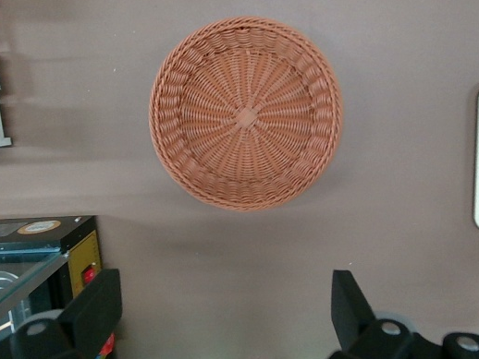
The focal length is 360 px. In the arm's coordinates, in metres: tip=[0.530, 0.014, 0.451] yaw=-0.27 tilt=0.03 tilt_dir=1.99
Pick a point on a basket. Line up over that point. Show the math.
Basket: pixel (245, 113)
Where the gripper would land: (252, 155)
Gap right in the picture: about -0.011 m
Gap up in the picture: about 0.071 m
Picture right, in the arm's axes = (cos(yaw), sin(yaw)) = (cos(-0.27), sin(-0.27)) = (0.964, -0.267)
Picture up, in the arm's axes = (-sin(yaw), cos(yaw)) = (0.267, 0.964)
Move = gap right * picture right + gap up * picture up = -0.011 * (0.964, -0.267) + 0.071 * (0.267, 0.964) = (0.008, 0.071) m
Target = tip + move = (0.530, 0.014) + (0.008, 0.071) = (0.538, 0.085) m
Length of the move = sqrt(0.008^2 + 0.071^2) = 0.071 m
Lined up before moving (within 0.02 m)? 0.071 >= 0.02, so no
